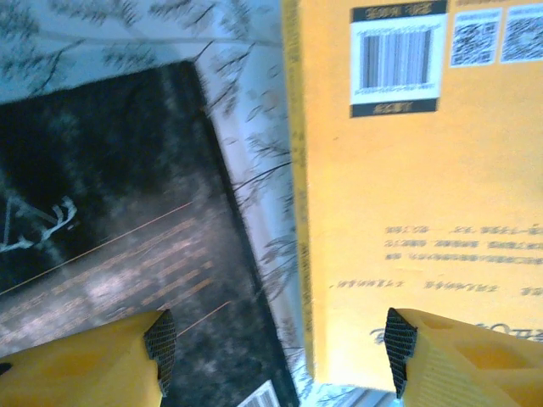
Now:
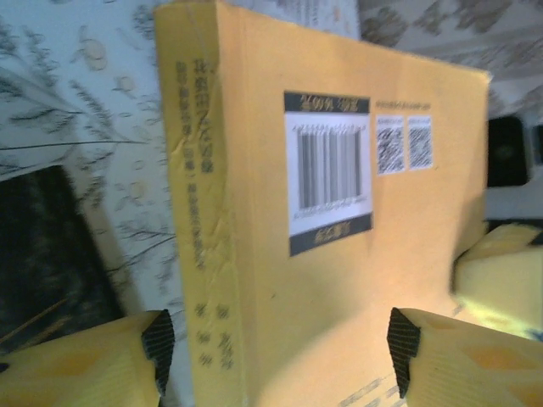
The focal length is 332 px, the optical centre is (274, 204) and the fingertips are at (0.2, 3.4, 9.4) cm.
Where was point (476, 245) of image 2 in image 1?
out of view
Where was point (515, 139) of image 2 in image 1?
out of view
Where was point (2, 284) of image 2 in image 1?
[138, 176]
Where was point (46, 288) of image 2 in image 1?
[175, 188]
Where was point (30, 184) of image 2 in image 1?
[163, 78]
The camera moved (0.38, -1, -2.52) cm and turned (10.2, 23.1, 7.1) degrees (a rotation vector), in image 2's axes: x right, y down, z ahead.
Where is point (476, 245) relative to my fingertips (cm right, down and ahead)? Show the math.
In image 1: out of view, so can't triangulate
Estimated depth ≈ 14.3 cm
Right of the camera = (x - centre x) × depth / focal length = (476 - 274) × 14.3 / 332 = 8.7 cm
Down from the camera = (y - centre y) × depth / focal length = (245 - 204) × 14.3 / 332 = 1.8 cm
From the fingertips = (right, down, depth) - fingertips = (8.7, 1.8, 14.3) - (0.2, 3.4, 9.4) = (8.5, -1.6, 4.9) cm
Between the fingers? no
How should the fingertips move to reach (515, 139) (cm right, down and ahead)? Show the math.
In image 1: out of view, so can't triangulate
Estimated depth ≈ 18.2 cm
Right of the camera ≈ 13.4 cm
Down from the camera ≈ -3.6 cm
From the fingertips = (right, down, depth) - fingertips = (13.4, -3.6, 18.2) - (0.2, 3.4, 9.4) = (13.2, -7.0, 8.8) cm
Between the fingers? no
